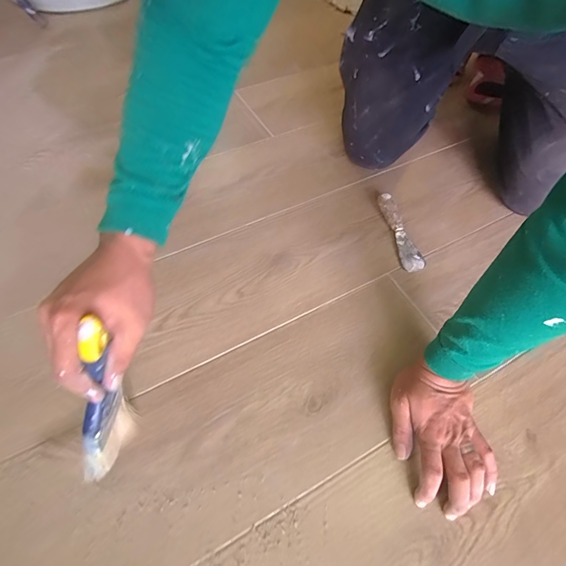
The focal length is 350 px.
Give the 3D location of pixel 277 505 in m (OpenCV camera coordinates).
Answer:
(-0.006, 0.255, 0.399)

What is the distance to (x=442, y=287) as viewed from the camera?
562mm

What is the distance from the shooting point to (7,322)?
517 millimetres

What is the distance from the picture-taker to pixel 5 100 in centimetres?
83.8

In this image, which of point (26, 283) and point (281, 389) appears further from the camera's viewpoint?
point (26, 283)

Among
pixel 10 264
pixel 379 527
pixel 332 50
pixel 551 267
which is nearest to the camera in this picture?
pixel 551 267

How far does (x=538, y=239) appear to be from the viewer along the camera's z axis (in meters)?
0.28

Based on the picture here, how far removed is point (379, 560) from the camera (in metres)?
0.38

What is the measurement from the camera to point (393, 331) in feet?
1.71

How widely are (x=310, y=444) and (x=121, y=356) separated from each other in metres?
0.25

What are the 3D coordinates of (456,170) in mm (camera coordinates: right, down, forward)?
(359, -233, 718)

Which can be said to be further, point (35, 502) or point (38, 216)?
point (38, 216)

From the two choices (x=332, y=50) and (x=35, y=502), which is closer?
(x=35, y=502)

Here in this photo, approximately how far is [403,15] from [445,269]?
0.38 m

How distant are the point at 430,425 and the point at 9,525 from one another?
484 millimetres

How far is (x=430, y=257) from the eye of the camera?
1.955 feet

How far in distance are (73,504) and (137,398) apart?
12.7cm

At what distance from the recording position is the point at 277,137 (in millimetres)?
761

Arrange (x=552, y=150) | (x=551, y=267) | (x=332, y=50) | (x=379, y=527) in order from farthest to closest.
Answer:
1. (x=332, y=50)
2. (x=552, y=150)
3. (x=379, y=527)
4. (x=551, y=267)

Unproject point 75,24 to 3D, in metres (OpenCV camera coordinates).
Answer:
(-0.636, -0.793, 1.067)

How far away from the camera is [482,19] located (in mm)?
297

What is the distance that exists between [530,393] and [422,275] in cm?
22.0

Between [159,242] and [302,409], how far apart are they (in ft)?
0.91
